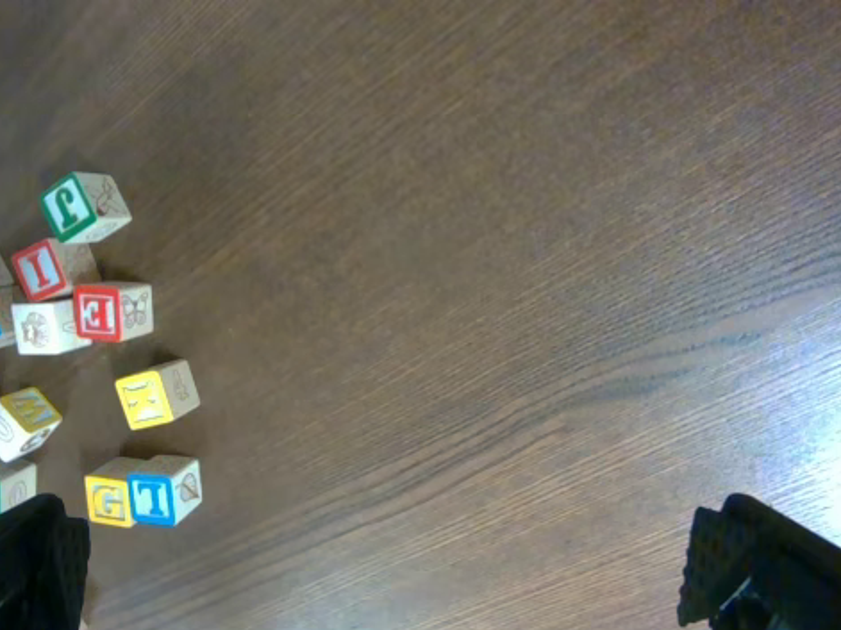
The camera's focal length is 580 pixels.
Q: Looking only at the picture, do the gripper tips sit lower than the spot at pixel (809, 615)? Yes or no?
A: No.
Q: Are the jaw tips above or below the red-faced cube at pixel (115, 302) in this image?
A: Below.
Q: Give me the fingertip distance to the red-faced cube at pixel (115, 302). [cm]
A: 26.7 cm.
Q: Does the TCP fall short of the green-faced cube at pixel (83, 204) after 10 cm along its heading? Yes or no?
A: Yes.
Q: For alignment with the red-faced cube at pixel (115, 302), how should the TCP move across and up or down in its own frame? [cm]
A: Left by 13.6 cm, then down by 5.3 cm.
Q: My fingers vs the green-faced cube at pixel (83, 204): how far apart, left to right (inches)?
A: Left by 6.0 in.
